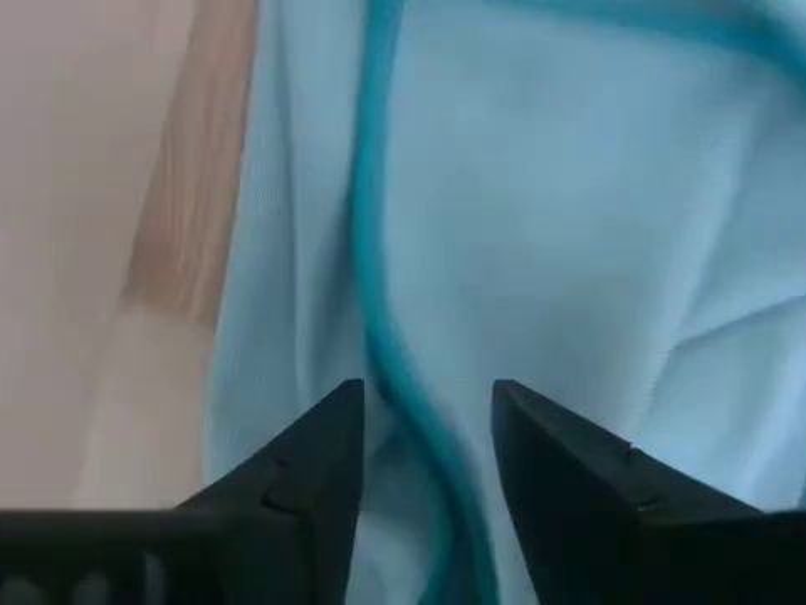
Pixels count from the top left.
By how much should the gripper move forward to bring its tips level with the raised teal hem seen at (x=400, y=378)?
0.5 inches
